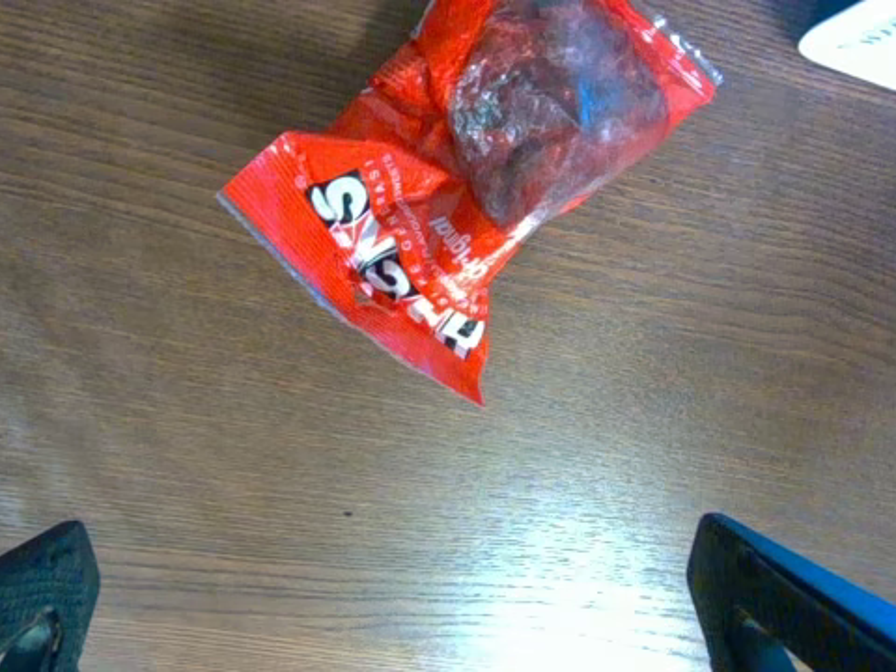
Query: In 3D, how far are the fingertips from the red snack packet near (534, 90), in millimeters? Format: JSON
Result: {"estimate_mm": 157}
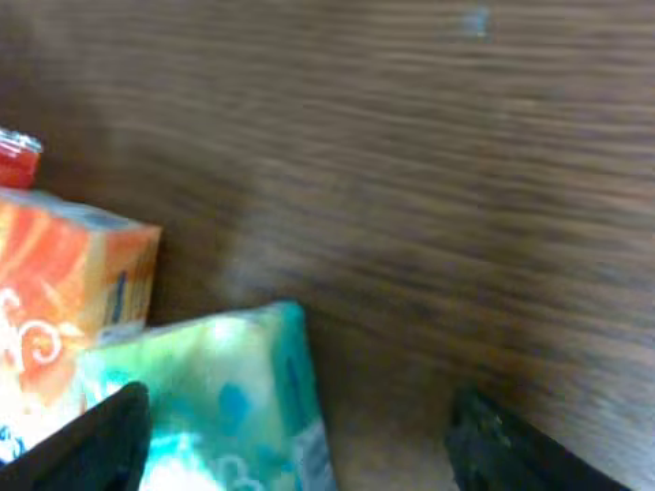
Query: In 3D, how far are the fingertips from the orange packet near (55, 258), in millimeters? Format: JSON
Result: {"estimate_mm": 69}
